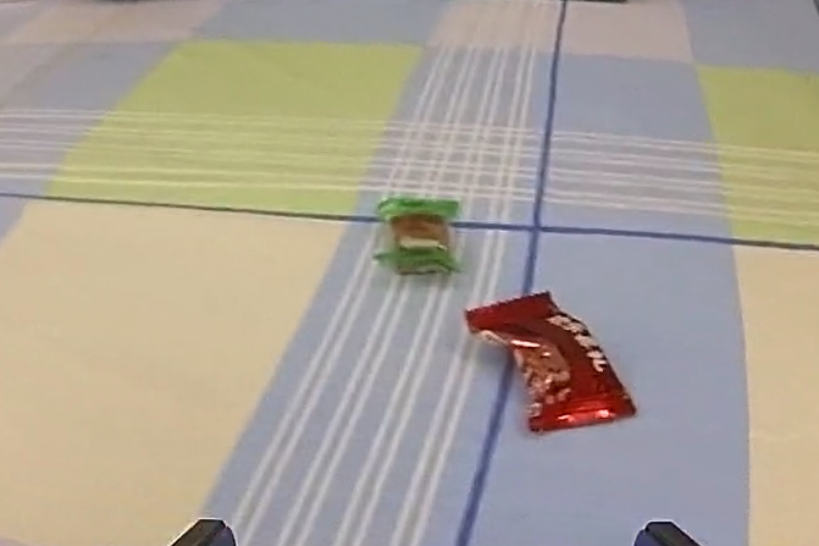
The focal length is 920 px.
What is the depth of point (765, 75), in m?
0.450
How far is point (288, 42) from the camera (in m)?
0.497
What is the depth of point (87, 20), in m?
0.553
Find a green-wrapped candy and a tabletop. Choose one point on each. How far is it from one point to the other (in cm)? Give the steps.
Green-wrapped candy: pixel (420, 236), depth: about 32.1 cm
Tabletop: pixel (194, 331), depth: about 30.3 cm
Difference across the image: about 8.3 cm
Depth difference = 32.1 - 30.3 = 1.8 cm
Straight-line distance = sqrt(difference across the image^2 + depth difference^2) = sqrt(8.3^2 + 1.8^2) = 8.5 cm
